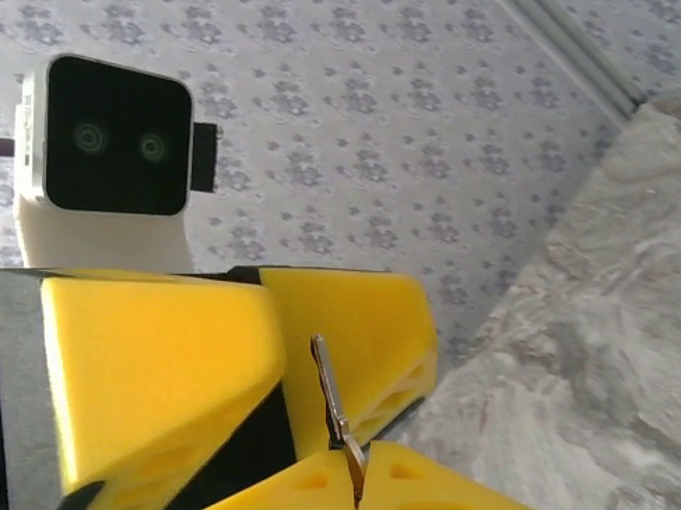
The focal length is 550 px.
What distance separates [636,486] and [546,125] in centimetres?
48.5

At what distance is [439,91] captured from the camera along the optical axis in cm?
68.5

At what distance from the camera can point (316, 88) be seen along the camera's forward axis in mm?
653

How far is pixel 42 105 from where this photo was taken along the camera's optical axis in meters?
0.14

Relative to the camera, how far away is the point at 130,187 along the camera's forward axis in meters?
0.15

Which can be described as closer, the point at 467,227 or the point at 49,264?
the point at 49,264

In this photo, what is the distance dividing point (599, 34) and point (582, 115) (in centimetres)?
11.1

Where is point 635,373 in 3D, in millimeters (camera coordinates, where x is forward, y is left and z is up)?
(437, -241, -97)

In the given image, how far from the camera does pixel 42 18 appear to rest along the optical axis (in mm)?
584

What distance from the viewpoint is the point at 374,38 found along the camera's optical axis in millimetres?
662

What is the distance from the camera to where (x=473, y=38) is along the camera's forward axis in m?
0.69

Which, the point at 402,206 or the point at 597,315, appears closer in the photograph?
the point at 597,315

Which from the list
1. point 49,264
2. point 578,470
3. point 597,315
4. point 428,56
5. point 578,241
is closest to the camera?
point 49,264

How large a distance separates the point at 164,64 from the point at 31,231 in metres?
0.53

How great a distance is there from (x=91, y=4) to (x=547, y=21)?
53.2 centimetres

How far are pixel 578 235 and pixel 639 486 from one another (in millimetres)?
316

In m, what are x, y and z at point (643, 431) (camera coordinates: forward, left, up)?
(0.399, -0.228, -0.132)

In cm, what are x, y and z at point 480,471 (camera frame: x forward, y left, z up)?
(51.4, -13.4, -20.8)

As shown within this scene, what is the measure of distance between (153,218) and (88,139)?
0.086 feet

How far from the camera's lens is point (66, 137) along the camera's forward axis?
0.456 feet

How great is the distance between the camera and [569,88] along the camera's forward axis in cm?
71.9

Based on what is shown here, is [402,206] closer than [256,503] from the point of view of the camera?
No

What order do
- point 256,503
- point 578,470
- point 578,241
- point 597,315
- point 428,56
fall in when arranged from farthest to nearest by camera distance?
point 428,56 → point 578,241 → point 597,315 → point 578,470 → point 256,503
